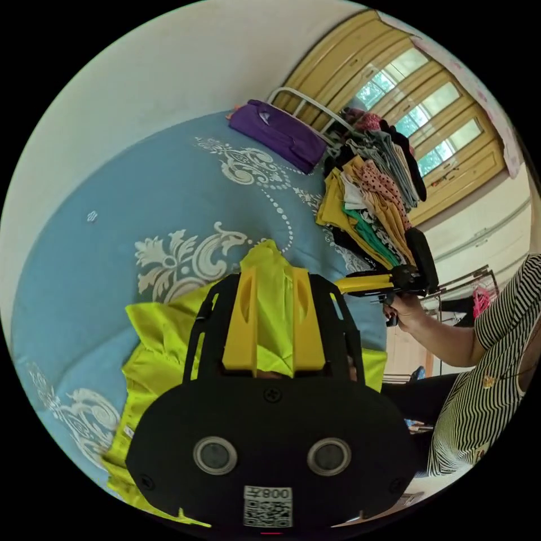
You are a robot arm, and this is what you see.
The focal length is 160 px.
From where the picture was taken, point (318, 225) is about 0.46 m away.
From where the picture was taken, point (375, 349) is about 0.39 m away.
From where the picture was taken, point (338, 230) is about 0.45 m away.
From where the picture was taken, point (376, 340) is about 0.41 m away.
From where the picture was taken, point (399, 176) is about 0.47 m away.
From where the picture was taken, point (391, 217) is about 0.34 m away.
